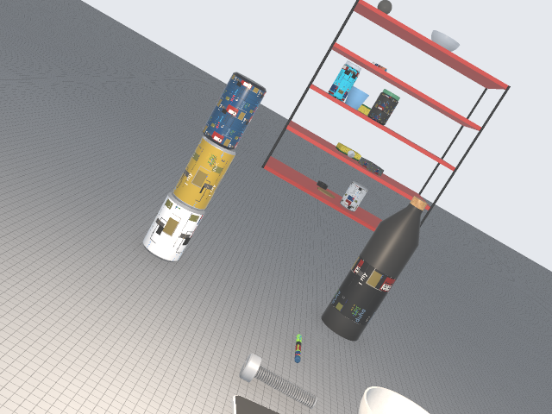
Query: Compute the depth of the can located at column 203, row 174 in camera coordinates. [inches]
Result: 44.0 inches
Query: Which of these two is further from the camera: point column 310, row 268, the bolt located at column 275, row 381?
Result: Point column 310, row 268
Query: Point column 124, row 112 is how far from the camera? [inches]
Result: 84.9 inches
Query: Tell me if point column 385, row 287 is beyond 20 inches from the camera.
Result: Yes
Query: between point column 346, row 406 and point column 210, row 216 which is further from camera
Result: Point column 210, row 216
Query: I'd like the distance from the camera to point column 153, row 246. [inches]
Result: 45.2 inches
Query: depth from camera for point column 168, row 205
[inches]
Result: 44.9 inches
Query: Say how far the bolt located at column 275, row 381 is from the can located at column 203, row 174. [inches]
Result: 15.3 inches
